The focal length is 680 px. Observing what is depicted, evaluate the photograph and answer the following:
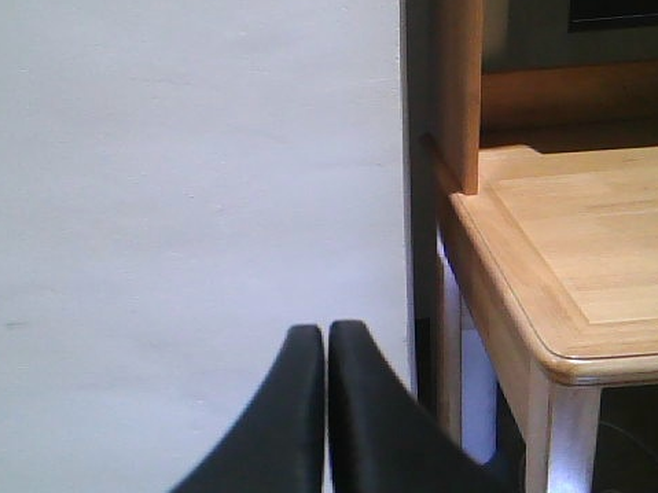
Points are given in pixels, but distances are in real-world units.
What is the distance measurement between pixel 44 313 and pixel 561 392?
60.2cm

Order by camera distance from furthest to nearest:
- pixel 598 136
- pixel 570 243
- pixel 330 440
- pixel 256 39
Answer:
pixel 598 136
pixel 256 39
pixel 570 243
pixel 330 440

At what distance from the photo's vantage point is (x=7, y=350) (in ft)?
2.77

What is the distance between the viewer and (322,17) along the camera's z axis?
0.68m

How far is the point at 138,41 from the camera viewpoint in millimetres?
687

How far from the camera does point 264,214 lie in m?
0.78

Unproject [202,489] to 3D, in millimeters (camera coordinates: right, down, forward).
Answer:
(-13, 25, 73)

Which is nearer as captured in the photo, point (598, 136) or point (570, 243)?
point (570, 243)

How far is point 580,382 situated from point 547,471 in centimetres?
8.6

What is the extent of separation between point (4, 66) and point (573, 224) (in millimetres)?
594

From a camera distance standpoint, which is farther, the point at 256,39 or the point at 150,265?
the point at 150,265

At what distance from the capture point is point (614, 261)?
591mm

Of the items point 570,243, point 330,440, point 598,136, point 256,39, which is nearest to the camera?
point 330,440

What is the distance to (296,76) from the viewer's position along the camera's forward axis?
2.313 ft

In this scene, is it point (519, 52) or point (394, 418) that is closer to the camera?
point (394, 418)

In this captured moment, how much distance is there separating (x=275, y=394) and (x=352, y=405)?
11mm

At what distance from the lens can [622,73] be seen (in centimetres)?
92.7

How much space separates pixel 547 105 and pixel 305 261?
0.42 m

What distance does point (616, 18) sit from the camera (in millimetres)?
757

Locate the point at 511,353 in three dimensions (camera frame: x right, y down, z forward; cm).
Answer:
(14.6, 8.5, 55.6)

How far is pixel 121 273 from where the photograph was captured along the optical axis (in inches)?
31.62

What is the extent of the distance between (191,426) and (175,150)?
375mm

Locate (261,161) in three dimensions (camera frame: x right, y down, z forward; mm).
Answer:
(-74, -94, 746)
